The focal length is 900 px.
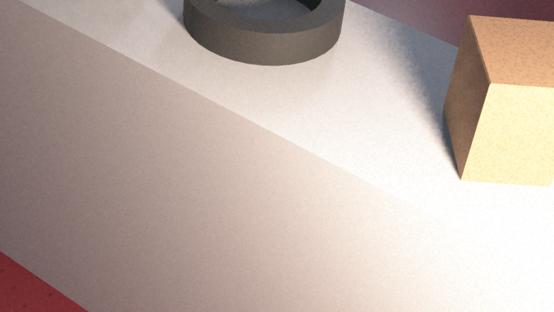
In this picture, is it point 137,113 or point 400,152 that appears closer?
point 400,152

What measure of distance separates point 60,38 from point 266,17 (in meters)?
0.138

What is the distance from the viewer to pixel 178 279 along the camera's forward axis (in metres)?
0.653

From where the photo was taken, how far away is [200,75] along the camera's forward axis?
552mm

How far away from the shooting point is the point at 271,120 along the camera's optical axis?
524 millimetres

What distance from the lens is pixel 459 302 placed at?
1.625ft

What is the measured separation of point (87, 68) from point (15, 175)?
170 mm

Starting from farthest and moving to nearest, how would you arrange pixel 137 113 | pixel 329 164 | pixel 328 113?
pixel 137 113 > pixel 328 113 > pixel 329 164

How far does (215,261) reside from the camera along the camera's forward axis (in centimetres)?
61.4

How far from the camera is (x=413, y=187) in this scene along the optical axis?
1.611 feet

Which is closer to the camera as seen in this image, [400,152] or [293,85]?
[400,152]

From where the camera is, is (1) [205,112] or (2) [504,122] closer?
(2) [504,122]

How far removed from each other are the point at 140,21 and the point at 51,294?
293 mm

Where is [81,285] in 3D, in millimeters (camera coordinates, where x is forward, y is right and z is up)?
(745, -162, -107)

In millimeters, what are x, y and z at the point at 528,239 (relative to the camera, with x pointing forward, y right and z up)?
(468, 131, -44)

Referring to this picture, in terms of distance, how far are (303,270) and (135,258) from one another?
166 mm

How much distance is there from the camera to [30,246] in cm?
76.4

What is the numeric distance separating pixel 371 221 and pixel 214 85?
5.04 inches

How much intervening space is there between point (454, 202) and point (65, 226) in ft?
1.144

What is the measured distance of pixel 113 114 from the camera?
0.599 meters

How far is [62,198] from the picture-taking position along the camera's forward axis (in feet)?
2.272

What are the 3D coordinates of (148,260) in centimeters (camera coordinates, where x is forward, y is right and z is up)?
(66.5, -9.5, -7.8)

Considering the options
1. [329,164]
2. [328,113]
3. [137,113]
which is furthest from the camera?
[137,113]
